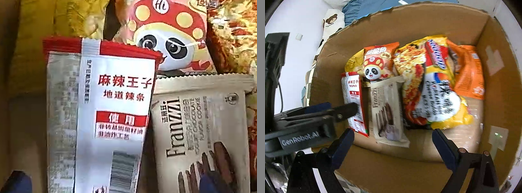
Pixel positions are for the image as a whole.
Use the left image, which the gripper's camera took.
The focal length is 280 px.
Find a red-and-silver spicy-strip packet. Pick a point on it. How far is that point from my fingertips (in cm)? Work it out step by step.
Where the fingertips would meet: pixel (111, 171), depth ≈ 13.1 cm
Red-and-silver spicy-strip packet: pixel (96, 136), depth ≈ 15.1 cm
Forward = object depth - fingertip depth = 15.1 - 13.1 = 2.0 cm
Right of the fingertips ≈ -0.8 cm
Down from the fingertips ≈ -1.4 cm
Straight-line distance = sqrt(forward^2 + right^2 + down^2) = sqrt(2.0^2 + (-0.8)^2 + (-1.4)^2) = 2.6 cm
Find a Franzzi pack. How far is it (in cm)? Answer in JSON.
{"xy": [202, 154], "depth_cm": 16.3}
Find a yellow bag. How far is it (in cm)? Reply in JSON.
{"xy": [66, 8], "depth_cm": 14.4}
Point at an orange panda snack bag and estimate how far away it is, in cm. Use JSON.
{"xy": [167, 18], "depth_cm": 15.8}
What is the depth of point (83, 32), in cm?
14.9
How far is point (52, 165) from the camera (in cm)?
15.5
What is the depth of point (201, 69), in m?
0.168
